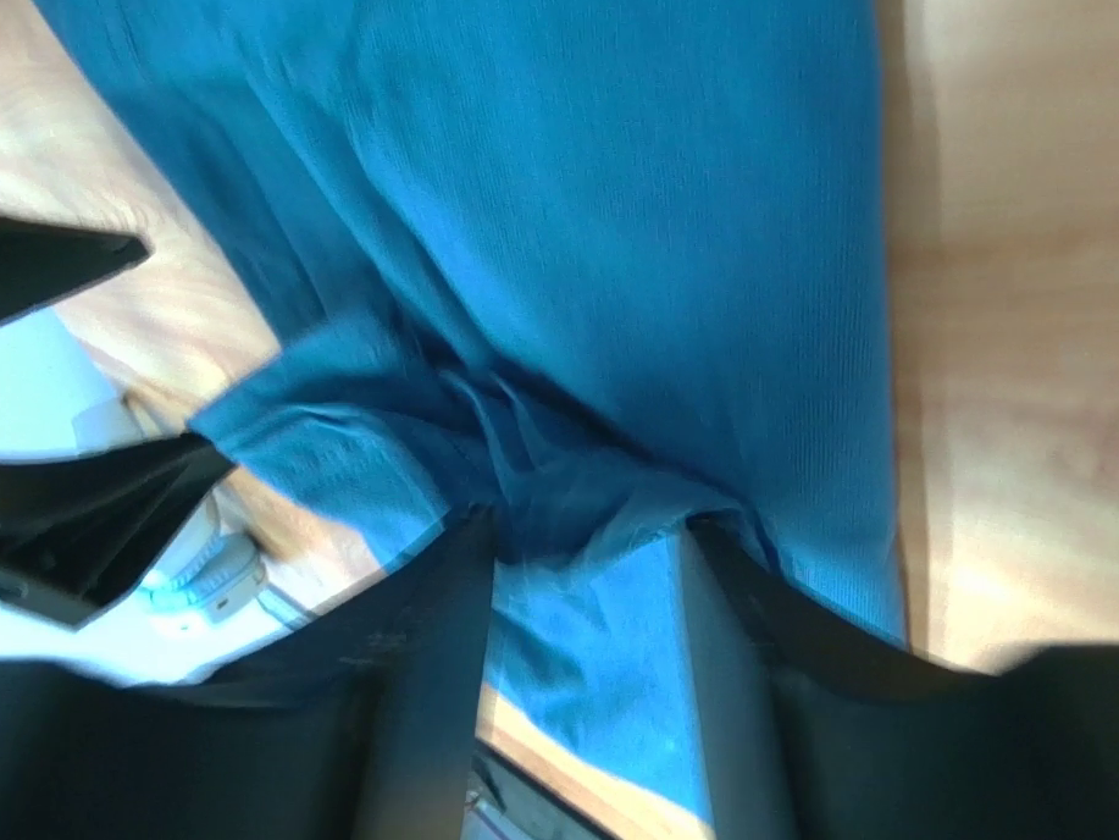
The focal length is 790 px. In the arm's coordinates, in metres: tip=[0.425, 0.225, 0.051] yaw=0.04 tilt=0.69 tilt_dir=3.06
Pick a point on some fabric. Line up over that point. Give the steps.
Fabric: pixel (528, 187)
Where the gripper would land: (597, 504)
Gap right in the image ≈ -0.029 m
Gap up in the image ≈ 0.049 m
Image right, in the arm's axes = (cos(yaw), sin(yaw)) = (cos(0.04), sin(0.04)) = (0.999, 0.040)
Image up, in the arm's axes = (-sin(yaw), cos(yaw)) = (-0.040, 0.999)
Move = gap right · image right + gap up · image up = -0.029 · (0.999, 0.040) + 0.049 · (-0.040, 0.999) = (-0.031, 0.048) m
New position = tip + move = (0.425, 0.225) + (-0.031, 0.048) = (0.394, 0.273) m
Length of the move = √((-0.031)² + 0.048²) = 0.057 m
Already lined up (within 0.02 m)? 0.057 ≥ 0.02, so no
